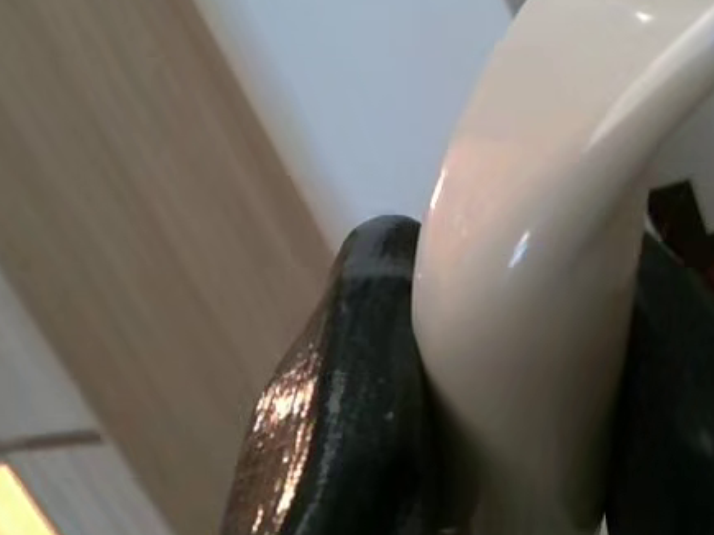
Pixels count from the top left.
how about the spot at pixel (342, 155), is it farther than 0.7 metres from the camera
yes
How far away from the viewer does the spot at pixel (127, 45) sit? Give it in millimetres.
849
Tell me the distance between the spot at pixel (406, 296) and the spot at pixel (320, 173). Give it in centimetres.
89.2
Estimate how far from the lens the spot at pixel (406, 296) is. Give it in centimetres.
6.5
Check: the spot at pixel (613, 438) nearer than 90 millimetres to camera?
yes
